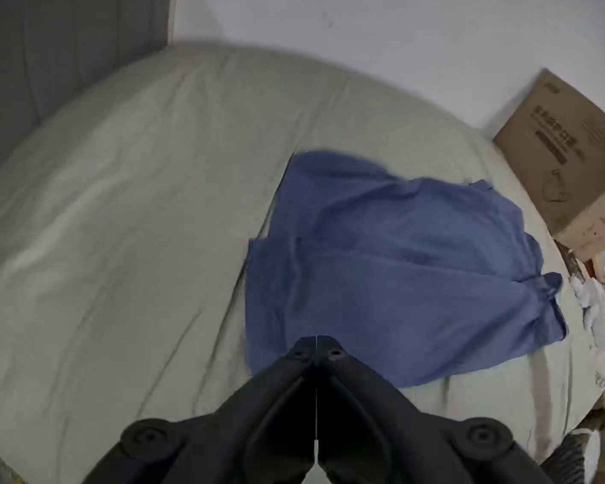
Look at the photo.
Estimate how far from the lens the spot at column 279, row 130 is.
37.8 cm
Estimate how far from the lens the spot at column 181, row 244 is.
22.9 cm
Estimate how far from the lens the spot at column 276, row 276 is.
23.5 cm
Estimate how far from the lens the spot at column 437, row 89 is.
76.2 cm
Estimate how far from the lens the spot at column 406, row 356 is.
21.8 cm
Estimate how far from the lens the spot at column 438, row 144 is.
54.3 cm
